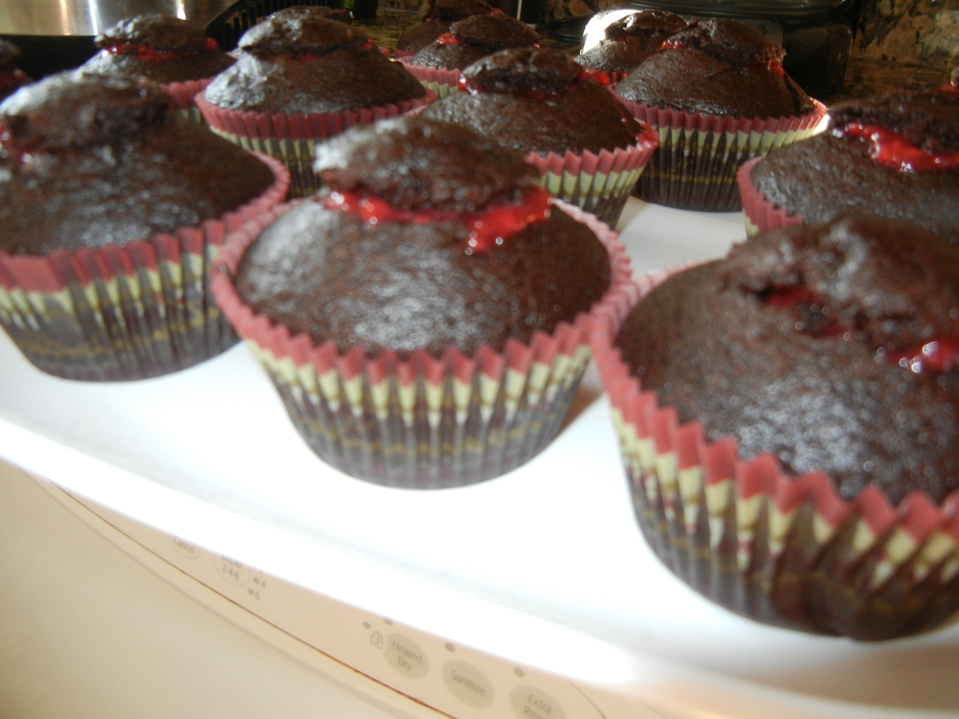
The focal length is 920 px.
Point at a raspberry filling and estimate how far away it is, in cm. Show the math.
Position in the image: (477, 222)
Edge pixels: (323, 204), (546, 220)
Span in pixels = sqrt((546 - 323)**2 + (220 - 204)**2) = 224 px
Physical span ~ 3.9 cm
Distance from the camera = focal length * physical span / span in pixels = 920 * 3.9 / 224 = 16.0 cm
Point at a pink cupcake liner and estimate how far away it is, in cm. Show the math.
Position in the image: (422, 388)
Edge pixels: (272, 380), (575, 391)
Span in pixels = sqrt((575 - 272)**2 + (391 - 380)**2) = 303 px
Physical span ~ 5.5 cm
Distance from the camera = focal length * physical span / span in pixels = 920 * 5.5 / 303 = 16.7 cm
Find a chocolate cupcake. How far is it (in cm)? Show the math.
Position in the image: (421, 305)
Edge pixels: (214, 282), (585, 322)
Span in pixels = sqrt((585 - 214)**2 + (322 - 282)**2) = 373 px
Physical span ~ 6.6 cm
Distance from the camera = focal length * physical span / span in pixels = 920 * 6.6 / 373 = 16.3 cm
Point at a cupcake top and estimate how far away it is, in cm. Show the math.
Position in the image: (423, 247)
Edge pixels: (250, 247), (601, 247)
Span in pixels = 601 - 250 = 351 px
Physical span ~ 6.1 cm
Distance from the camera = focal length * physical span / span in pixels = 920 * 6.1 / 351 = 16.0 cm
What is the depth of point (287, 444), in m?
0.184
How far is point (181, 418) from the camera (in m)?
0.190
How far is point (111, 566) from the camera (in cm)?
18.6
